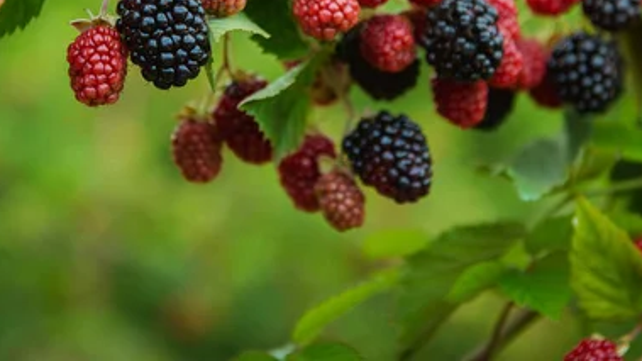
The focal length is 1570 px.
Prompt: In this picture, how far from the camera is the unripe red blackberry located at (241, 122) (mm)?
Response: 436 millimeters

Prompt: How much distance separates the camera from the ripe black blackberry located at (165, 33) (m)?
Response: 0.362 meters

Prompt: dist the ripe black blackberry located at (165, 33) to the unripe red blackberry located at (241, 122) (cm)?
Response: 8.0 centimeters

